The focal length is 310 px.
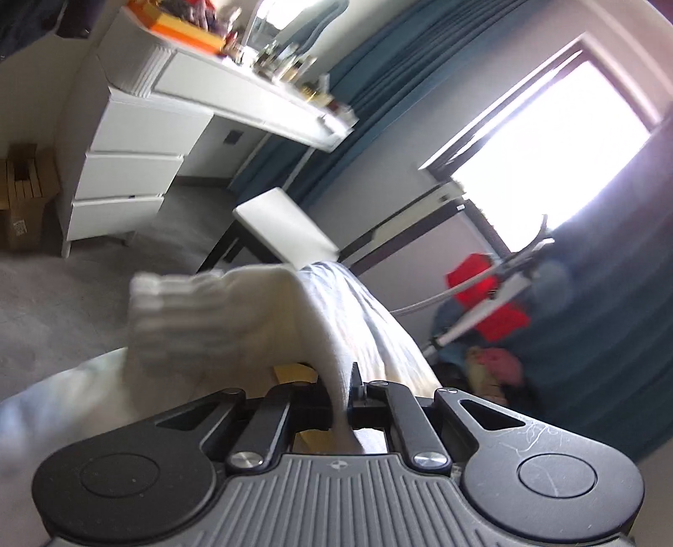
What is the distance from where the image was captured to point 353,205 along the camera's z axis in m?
1.81

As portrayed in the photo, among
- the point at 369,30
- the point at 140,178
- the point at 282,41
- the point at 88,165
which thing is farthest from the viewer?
the point at 369,30

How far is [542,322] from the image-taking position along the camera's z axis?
1.35 metres

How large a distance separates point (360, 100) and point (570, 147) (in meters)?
1.23

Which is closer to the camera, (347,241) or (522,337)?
(522,337)

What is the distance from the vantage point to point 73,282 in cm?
80.3

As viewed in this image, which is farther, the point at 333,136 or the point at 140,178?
the point at 333,136

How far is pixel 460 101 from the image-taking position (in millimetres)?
1446

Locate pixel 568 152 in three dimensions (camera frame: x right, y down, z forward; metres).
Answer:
(1.275, -0.760, 1.247)

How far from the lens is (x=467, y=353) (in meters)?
1.35

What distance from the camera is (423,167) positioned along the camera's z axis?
5.290ft

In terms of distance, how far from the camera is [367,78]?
149.1cm

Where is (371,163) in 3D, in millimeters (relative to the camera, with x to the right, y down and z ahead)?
(196, -739, 1722)

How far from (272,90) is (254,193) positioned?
0.95m

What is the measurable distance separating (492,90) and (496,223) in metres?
0.79

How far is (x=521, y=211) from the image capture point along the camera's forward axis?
1.46 metres

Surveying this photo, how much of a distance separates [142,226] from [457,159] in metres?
1.63
